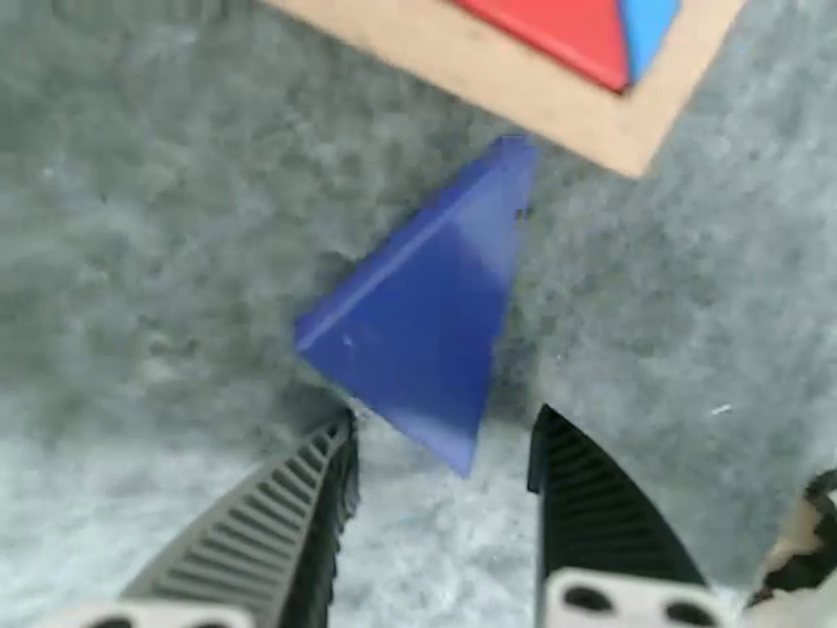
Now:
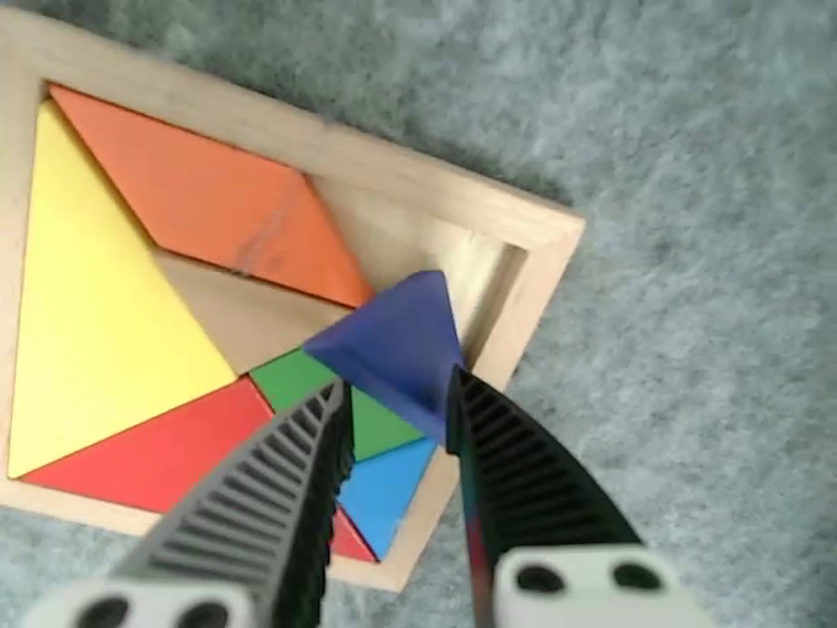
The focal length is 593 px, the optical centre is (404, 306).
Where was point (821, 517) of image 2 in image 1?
out of view
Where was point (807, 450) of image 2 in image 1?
out of view
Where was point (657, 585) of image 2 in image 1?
on the gripper
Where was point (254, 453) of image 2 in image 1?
on the gripper
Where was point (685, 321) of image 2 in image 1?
out of view
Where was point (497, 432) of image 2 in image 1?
on the gripper
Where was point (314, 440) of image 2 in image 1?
on the gripper
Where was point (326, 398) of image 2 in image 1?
on the gripper
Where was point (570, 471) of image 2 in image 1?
on the gripper
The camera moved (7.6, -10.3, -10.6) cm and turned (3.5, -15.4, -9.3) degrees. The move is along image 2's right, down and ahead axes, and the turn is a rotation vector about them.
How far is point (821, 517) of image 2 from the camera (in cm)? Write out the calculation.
In image 1: out of view, so can't triangulate
Estimated depth ≈ 17.5 cm
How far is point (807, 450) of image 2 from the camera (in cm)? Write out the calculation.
In image 1: out of view, so can't triangulate
Estimated depth ≈ 16.0 cm
